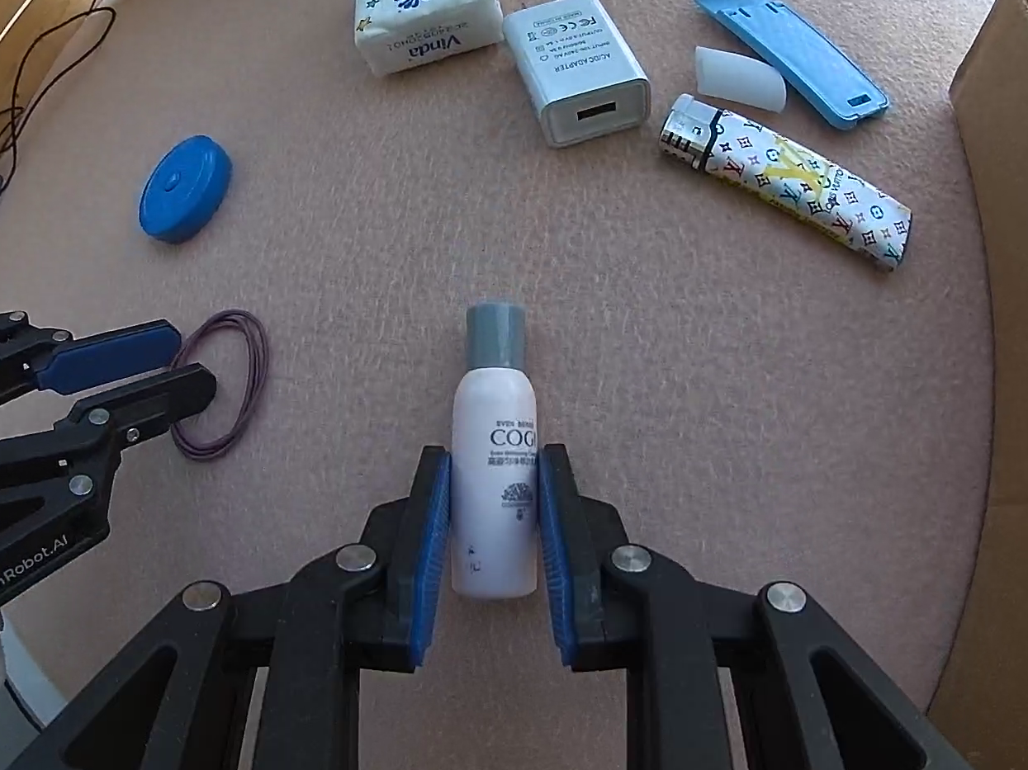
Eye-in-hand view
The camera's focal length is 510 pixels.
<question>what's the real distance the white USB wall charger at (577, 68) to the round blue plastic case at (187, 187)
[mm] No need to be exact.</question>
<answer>159 millimetres</answer>
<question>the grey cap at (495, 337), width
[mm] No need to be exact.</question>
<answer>14 millimetres</answer>
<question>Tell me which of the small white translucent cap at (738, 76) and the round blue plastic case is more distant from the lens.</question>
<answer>the round blue plastic case</answer>
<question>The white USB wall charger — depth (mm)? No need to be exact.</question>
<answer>133 millimetres</answer>
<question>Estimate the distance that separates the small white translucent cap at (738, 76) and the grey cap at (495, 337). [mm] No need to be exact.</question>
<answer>113 millimetres</answer>
